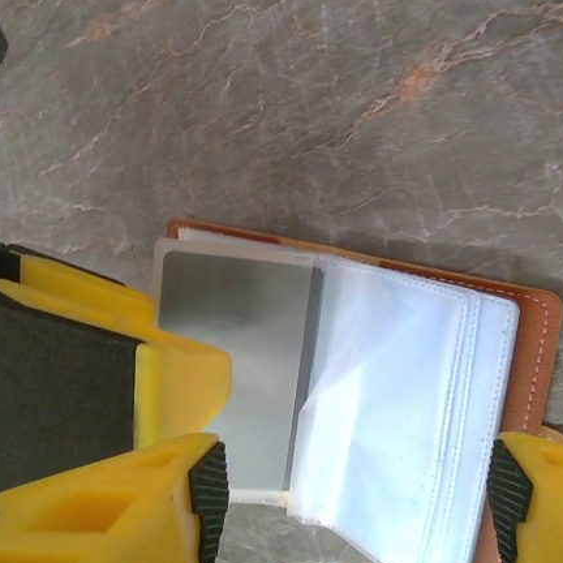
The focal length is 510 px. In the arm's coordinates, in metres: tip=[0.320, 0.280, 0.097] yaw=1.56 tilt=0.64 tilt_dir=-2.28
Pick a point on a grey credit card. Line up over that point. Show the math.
Grey credit card: at (253, 308)
Going straight down, the gripper lands at: (472, 369)
Offset right in the picture ≈ -0.071 m
Offset up in the picture ≈ 0.015 m
Picture right, in the arm's axes = (cos(yaw), sin(yaw)) = (cos(1.56), sin(1.56)) = (0.011, 1.000)
Picture up, in the arm's axes = (-sin(yaw), cos(yaw)) = (-1.000, 0.011)
Move = offset right * picture right + offset up * picture up = -0.071 * (0.011, 1.000) + 0.015 * (-1.000, 0.011) = (-0.016, -0.071) m
New position = tip + move = (0.320, 0.280) + (-0.016, -0.071) = (0.304, 0.209) m
Distance to move = sqrt((-0.016)^2 + (-0.071)^2) = 0.073 m
Lined up before moving (within 0.02 m)? 0.073 >= 0.02, so no
